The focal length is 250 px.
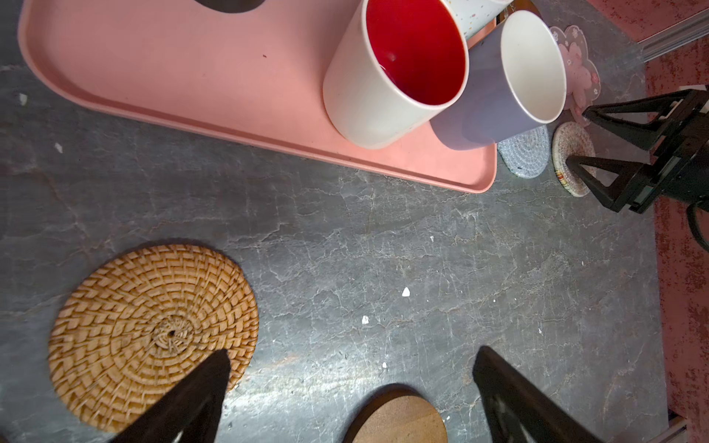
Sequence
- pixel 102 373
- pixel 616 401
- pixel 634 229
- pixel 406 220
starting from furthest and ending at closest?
1. pixel 634 229
2. pixel 616 401
3. pixel 406 220
4. pixel 102 373

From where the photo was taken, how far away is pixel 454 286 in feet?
0.88

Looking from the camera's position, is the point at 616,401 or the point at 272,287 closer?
the point at 272,287

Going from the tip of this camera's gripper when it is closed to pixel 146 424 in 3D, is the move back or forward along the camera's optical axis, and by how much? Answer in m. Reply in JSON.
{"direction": "back", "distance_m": 0.032}

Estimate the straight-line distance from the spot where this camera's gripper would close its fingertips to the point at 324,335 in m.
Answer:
0.12

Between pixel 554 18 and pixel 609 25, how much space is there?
0.649ft

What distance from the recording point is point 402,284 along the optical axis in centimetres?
24.1

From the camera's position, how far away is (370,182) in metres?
0.23

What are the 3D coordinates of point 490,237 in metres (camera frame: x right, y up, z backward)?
(0.164, -0.020, -0.297)

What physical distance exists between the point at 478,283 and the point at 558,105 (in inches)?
6.96

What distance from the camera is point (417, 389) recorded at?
0.24m

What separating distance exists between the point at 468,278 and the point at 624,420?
1.309 feet

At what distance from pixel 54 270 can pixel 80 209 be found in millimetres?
35

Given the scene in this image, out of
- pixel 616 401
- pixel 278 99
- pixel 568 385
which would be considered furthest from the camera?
pixel 616 401

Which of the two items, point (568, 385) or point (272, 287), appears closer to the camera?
point (272, 287)

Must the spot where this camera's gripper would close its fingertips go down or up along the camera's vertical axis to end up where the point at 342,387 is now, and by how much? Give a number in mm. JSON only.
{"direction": "down", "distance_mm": 80}

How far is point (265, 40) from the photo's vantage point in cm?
20.0

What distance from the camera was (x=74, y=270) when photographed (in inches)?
5.79

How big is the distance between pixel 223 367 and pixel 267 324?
10.2cm

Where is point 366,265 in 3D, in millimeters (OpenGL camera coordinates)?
(13, -38, -226)

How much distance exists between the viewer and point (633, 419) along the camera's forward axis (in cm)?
40.5

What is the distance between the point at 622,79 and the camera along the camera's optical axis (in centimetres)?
48.3

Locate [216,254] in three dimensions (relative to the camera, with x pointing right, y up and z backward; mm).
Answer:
(-94, -23, -173)

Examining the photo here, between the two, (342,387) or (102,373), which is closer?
(102,373)

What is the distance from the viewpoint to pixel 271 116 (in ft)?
0.65

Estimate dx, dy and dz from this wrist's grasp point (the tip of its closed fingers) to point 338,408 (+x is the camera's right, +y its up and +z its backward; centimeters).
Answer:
(-1.1, -9.5, -11.1)

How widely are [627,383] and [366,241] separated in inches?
20.62
